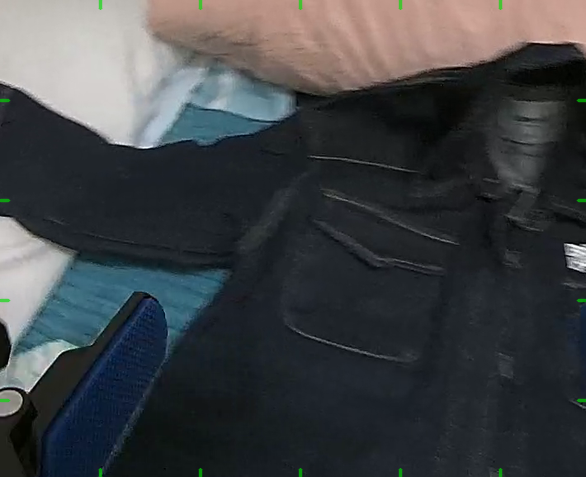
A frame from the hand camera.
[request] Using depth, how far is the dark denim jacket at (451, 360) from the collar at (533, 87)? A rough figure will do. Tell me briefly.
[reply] They're about 23 cm apart.
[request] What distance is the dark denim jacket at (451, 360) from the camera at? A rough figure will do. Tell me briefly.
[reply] Its depth is about 37 cm.
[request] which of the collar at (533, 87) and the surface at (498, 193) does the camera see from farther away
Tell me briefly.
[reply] The surface at (498, 193), I'd say.
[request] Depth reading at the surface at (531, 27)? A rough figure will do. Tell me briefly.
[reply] I'd estimate 38 cm.
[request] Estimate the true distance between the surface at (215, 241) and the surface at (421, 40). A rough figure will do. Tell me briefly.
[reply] I'd say 25 cm.
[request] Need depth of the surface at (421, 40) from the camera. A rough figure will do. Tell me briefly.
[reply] I'd say 41 cm.
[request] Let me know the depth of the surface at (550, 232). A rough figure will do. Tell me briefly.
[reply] That's 42 cm.
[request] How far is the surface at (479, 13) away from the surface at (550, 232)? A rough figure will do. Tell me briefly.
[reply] Roughly 21 cm.
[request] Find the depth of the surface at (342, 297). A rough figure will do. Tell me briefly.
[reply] That's 41 cm.
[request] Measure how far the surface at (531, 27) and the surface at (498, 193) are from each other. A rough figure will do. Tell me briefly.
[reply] approx 15 cm
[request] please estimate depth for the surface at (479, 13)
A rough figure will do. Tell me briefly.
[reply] Approximately 39 cm.
